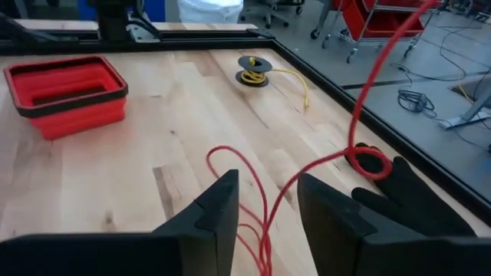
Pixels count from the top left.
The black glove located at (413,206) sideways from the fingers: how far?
Right: 184 mm.
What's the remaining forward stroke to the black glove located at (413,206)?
147 mm.
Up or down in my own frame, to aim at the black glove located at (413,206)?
Down.
